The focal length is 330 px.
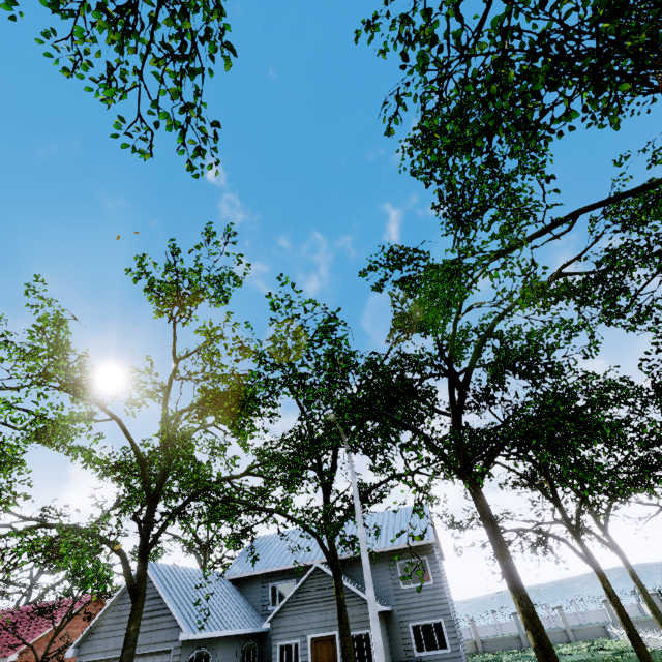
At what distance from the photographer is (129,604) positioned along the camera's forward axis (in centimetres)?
1725

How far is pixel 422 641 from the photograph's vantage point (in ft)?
61.7

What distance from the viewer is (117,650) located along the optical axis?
16109mm

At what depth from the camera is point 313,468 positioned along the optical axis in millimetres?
19078

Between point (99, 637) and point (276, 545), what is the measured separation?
12.4m

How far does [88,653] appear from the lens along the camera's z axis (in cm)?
1641

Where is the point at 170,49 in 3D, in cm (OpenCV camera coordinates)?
(-208, -365, 429)

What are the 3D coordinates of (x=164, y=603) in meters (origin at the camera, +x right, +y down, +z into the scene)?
(-8.41, 13.81, 16.77)

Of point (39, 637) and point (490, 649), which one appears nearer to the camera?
point (39, 637)

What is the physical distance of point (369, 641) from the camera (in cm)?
1727

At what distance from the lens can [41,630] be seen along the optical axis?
22547 millimetres

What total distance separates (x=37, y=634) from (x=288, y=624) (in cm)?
1802

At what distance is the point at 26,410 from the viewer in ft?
45.1

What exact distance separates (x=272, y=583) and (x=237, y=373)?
18.4m

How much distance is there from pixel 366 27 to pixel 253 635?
94.2 feet

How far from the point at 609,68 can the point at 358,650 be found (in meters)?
23.8

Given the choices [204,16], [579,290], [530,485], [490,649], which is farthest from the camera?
[490,649]

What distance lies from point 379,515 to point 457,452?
18555 mm

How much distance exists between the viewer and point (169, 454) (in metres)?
14.5

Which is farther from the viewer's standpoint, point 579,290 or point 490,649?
point 490,649

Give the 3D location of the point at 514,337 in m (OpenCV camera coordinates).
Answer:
(8.33, 0.31, 15.02)

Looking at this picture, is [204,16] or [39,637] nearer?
[204,16]

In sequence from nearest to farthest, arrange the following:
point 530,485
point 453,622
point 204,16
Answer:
point 204,16 < point 530,485 < point 453,622
